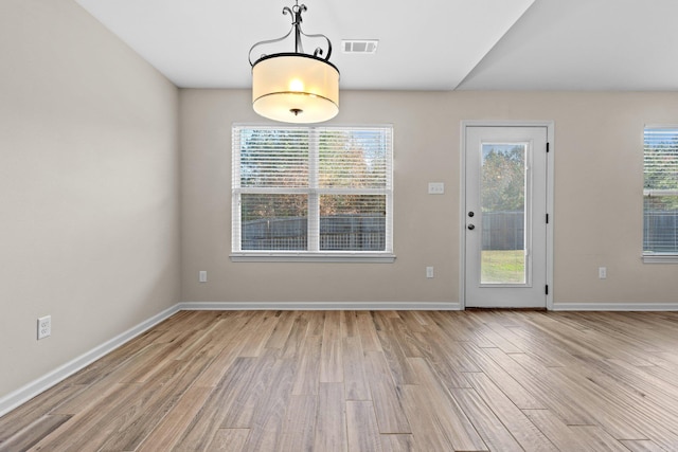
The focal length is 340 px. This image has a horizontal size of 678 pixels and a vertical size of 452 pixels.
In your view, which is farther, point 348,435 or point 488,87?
point 488,87

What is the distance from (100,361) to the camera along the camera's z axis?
2.44 metres

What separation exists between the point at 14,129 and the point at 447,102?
371 centimetres

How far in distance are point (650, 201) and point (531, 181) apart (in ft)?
4.63

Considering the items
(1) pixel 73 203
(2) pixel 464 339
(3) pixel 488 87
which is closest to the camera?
(1) pixel 73 203

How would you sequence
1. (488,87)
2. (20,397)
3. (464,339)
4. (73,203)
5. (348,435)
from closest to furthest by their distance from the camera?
(348,435)
(20,397)
(73,203)
(464,339)
(488,87)

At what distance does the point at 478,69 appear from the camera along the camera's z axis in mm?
3346

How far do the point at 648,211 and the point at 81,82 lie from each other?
5640 millimetres

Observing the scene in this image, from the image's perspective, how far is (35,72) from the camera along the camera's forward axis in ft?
6.43

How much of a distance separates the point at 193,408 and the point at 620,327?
3.77 m

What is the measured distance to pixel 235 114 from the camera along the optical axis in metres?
3.80

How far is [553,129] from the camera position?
151 inches

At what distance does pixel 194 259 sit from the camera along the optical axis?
3826 millimetres

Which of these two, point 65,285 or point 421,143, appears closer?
point 65,285

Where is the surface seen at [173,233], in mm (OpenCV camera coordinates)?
(-1798, 80, 3646)

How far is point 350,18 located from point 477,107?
6.76 feet

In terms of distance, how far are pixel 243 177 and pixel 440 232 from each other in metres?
2.34

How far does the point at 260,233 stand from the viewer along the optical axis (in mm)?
3885

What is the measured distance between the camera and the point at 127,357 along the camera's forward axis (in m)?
2.51

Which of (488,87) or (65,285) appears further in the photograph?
(488,87)

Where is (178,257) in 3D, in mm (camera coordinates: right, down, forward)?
(-1797, 356, 3764)

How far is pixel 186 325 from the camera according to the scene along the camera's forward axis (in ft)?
10.7

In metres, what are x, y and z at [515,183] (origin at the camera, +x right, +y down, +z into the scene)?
(2.03, -0.49, 3.88)
